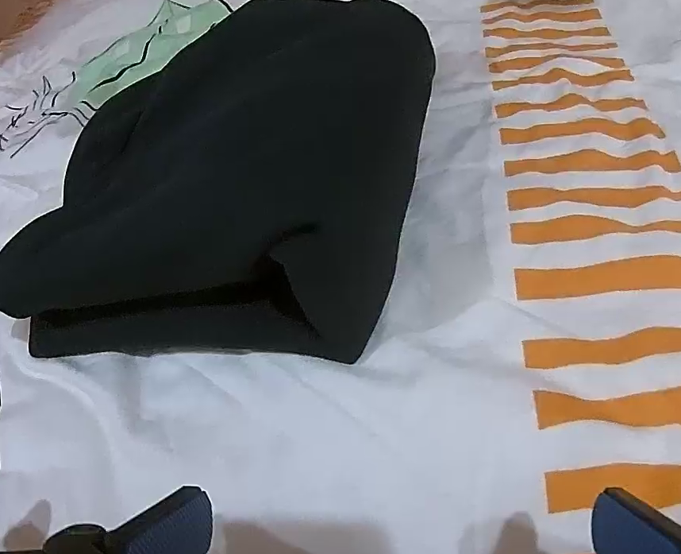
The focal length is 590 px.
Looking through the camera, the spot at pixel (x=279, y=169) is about 0.24 m away.
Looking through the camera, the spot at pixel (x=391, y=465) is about 0.20 m away.
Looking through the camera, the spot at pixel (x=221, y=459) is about 0.22 m away.
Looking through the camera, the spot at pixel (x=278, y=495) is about 0.21 m away.
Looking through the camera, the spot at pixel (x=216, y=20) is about 0.60 m away.
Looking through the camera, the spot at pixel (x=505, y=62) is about 0.38 m away.
